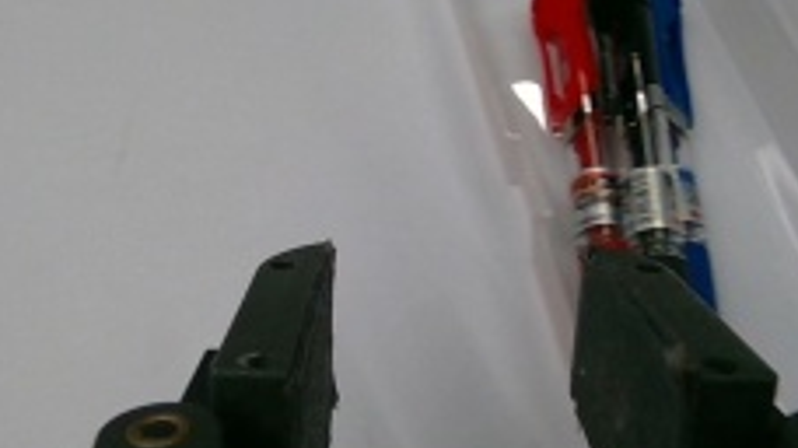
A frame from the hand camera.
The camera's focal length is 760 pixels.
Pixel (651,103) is 1.7 cm above the tabletop.
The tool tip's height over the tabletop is 6.2 cm.
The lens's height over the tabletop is 16.5 cm.
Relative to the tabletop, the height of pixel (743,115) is 0.0 cm.
